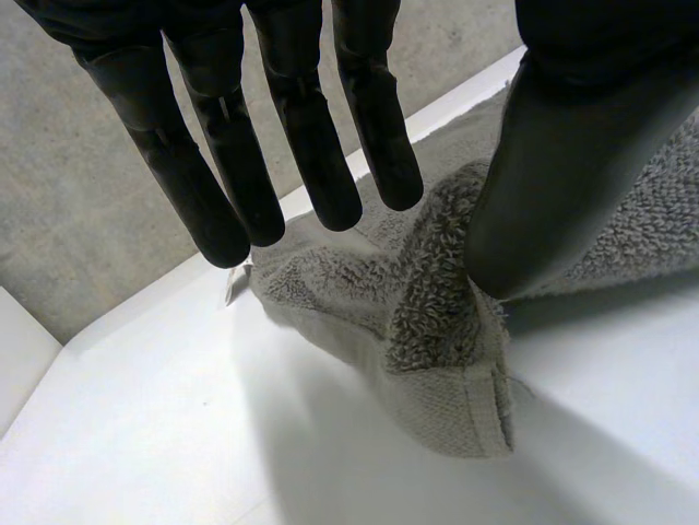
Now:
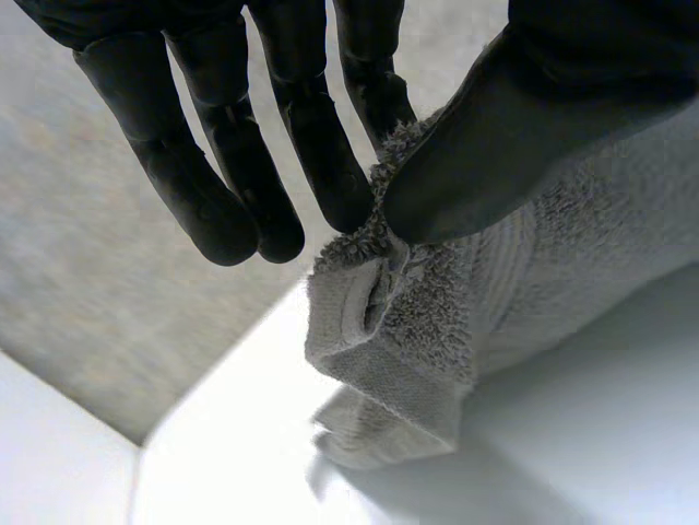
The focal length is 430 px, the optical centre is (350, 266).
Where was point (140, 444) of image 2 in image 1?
[63, 342]
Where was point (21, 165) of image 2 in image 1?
out of view
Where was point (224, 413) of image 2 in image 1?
[157, 314]
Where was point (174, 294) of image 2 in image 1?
[134, 177]
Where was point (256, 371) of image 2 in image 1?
[206, 274]
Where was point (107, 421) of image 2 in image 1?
[30, 307]
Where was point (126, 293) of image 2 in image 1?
[76, 162]
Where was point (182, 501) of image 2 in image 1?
[75, 397]
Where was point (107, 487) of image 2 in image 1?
[0, 372]
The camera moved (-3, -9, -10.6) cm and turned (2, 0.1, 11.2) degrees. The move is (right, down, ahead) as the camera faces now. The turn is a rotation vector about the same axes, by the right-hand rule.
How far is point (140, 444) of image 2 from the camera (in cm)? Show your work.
In image 1: (63, 342)
Lens distortion: small
Without the rotation = (63, 342) rotated by (-2, -0.1, -11.2) degrees = (81, 413)
Parallax in x = 81 - 140 = -59 px
Pixels from centre = 81 - 350 = -269 px
Depth = (focal length × move right - pixels from centre × move ahead) / parallax = (430 × (-3) - (-269) × (-10.6)) / (-59) = (-1290 - 2851.4) / (-59) = -4141.4 / (-59) = 70.2 cm
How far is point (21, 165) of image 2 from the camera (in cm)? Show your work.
In image 1: out of view, so can't triangulate
Depth ≈ 61.5 cm
